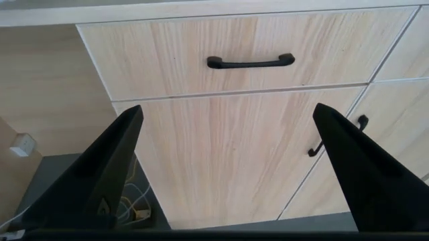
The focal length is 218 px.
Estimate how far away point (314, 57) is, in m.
0.355
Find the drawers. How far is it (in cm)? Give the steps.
Pixel: (167, 67)
Endpoints: (96, 62), (390, 44)
Apparent size = √((390 - 96)² + (62 - 44)²) = 295 px
Physical size ≈ 46.4 cm
Distance = focal length · physical size / apparent size = 218 · 46.4 / 295 = 34.3 cm
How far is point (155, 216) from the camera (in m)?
0.979
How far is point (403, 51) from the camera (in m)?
0.373
